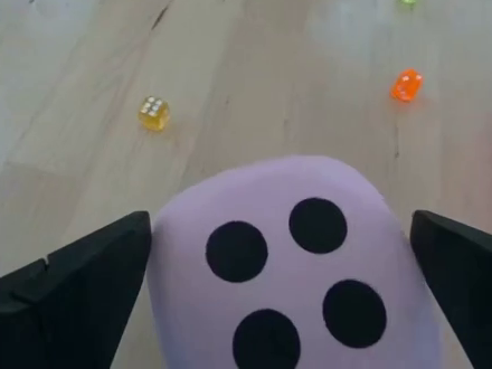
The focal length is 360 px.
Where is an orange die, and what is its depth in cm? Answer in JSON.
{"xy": [407, 85], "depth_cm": 22.1}
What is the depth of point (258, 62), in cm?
23.6
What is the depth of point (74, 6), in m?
0.25
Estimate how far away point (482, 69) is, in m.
0.24
